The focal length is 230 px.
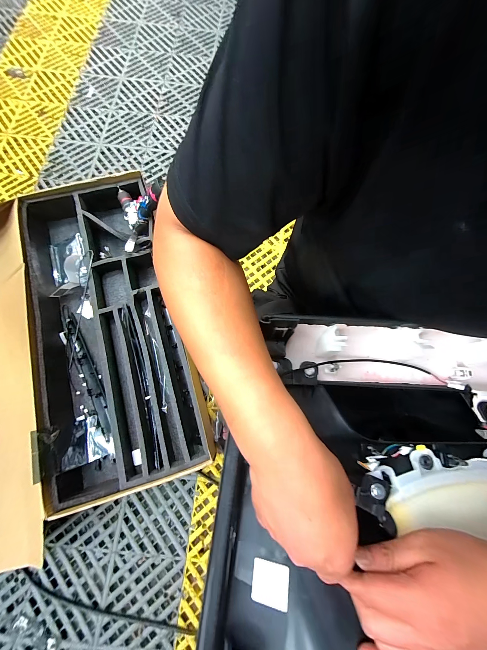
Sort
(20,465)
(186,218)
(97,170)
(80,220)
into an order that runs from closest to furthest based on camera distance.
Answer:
(186,218) < (20,465) < (80,220) < (97,170)

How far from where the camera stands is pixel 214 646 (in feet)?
0.71

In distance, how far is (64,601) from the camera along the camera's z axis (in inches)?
24.20

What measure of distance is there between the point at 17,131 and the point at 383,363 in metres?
1.66

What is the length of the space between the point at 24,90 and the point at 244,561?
1.89 m

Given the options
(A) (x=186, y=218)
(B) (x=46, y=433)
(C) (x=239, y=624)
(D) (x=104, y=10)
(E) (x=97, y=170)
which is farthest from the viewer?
(D) (x=104, y=10)

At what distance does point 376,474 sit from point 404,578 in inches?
2.95

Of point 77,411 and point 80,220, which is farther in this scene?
point 80,220

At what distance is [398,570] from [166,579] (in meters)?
0.74

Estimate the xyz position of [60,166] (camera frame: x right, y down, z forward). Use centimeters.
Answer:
(-77.2, -66.8, 97.6)

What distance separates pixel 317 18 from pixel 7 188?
54.14 inches

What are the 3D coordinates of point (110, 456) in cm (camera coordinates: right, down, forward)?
(-38.1, 37.6, 66.2)

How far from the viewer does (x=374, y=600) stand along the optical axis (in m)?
0.19

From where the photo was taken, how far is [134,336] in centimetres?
68.2

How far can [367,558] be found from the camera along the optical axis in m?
0.21

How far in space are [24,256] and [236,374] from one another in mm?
892

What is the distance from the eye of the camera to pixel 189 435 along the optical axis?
2.124 feet

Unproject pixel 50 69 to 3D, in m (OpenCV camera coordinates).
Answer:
(-0.941, -1.243, 1.124)

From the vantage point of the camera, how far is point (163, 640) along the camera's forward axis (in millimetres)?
605

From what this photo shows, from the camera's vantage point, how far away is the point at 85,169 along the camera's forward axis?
97.3 centimetres

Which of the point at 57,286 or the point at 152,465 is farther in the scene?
the point at 57,286

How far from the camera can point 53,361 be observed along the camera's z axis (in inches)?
27.79

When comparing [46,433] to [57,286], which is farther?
[57,286]
